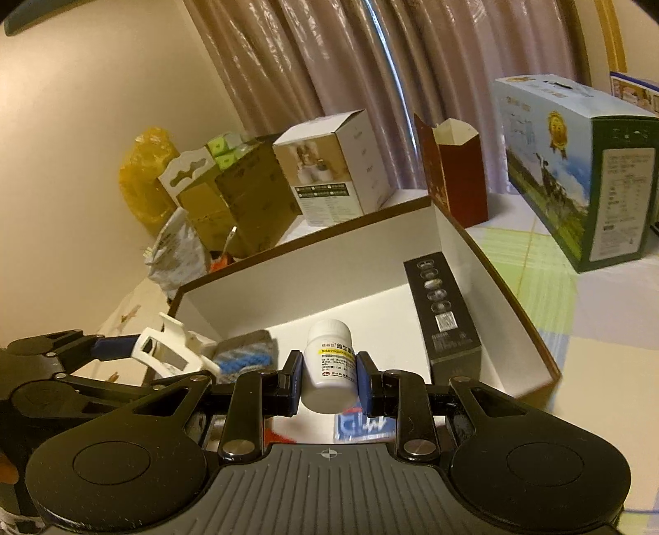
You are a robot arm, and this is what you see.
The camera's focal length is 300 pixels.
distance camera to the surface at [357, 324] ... 38.0 centimeters
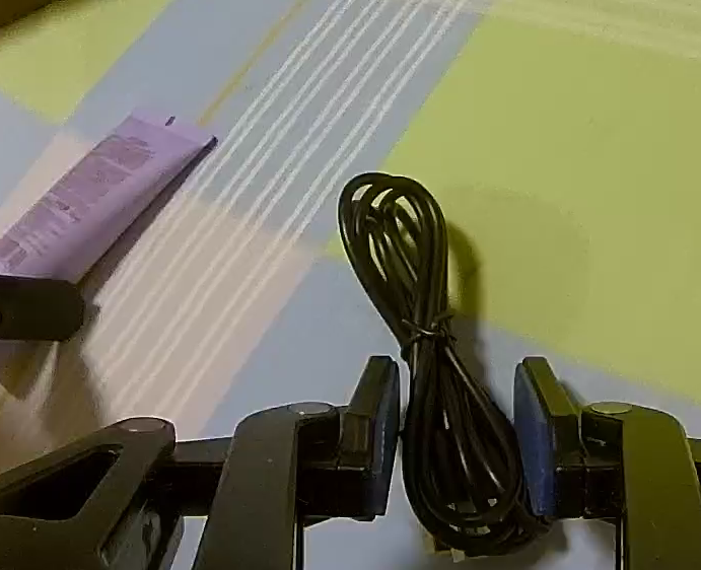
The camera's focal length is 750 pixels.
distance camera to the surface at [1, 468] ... 22.2 centimeters
